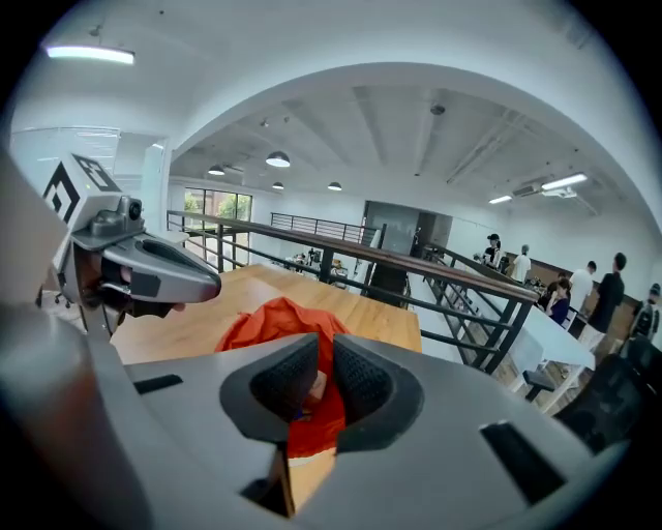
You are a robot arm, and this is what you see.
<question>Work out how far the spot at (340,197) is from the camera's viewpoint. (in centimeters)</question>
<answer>667</answer>
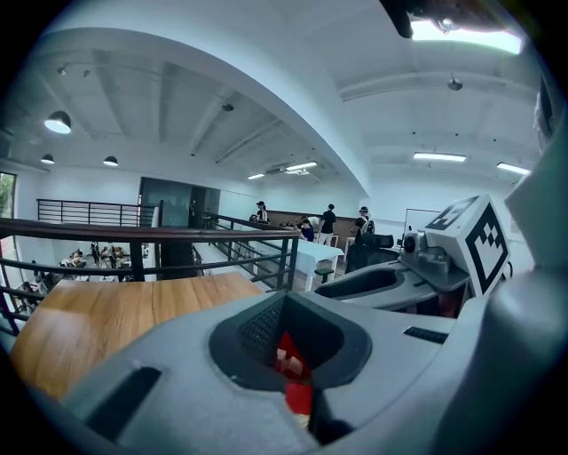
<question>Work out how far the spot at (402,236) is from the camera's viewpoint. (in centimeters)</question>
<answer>261</answer>
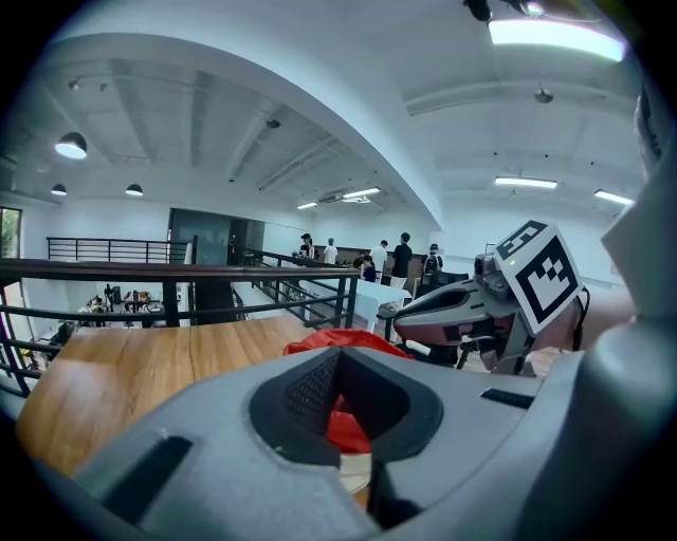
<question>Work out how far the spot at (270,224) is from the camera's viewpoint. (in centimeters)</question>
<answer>635</answer>
